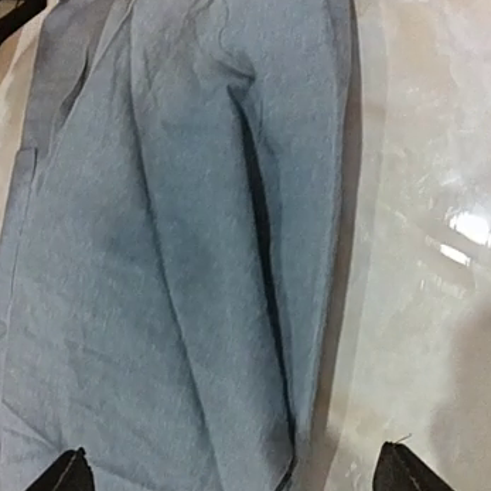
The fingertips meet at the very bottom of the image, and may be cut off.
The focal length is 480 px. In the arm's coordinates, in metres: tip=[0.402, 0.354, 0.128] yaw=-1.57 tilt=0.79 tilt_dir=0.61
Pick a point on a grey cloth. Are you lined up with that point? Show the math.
Grey cloth: pixel (152, 334)
Going straight down, the gripper lands at: (370, 391)
Error right in the picture: about -0.095 m
Error up in the picture: about 0.027 m
Picture right, in the arm's axes = (cos(yaw), sin(yaw)) = (cos(-1.57), sin(-1.57)) = (0.001, -1.000)
Picture up, in the arm's axes = (-sin(yaw), cos(yaw)) = (1.000, 0.001)
Move = error right * picture right + error up * picture up = -0.095 * (0.001, -1.000) + 0.027 * (1.000, 0.001) = (0.027, 0.095) m
New position = tip + move = (0.402, 0.354) + (0.027, 0.095) = (0.429, 0.449) m
Distance to move = sqrt(0.027^2 + 0.095^2) = 0.099 m
Lined up (within 0.02 m)? 0.099 >= 0.02, so no
